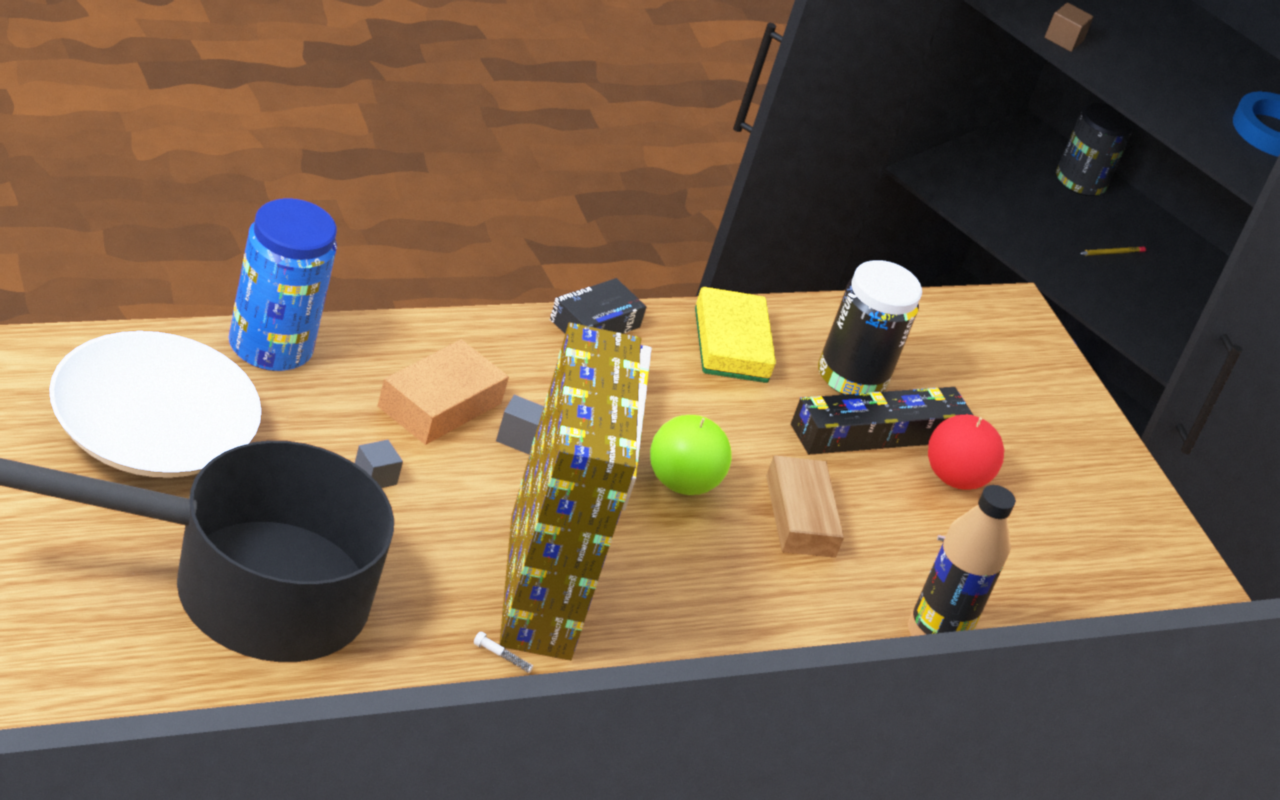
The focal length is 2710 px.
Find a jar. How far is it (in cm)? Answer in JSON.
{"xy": [283, 284], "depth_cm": 243.4}
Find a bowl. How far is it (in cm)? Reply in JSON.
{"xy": [153, 402], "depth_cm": 242.8}
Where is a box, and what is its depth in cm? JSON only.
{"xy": [442, 391], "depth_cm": 248.9}
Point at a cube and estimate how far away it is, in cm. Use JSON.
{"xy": [380, 462], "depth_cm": 240.3}
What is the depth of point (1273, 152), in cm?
335.5
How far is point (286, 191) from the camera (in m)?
3.78
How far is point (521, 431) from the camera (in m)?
2.49
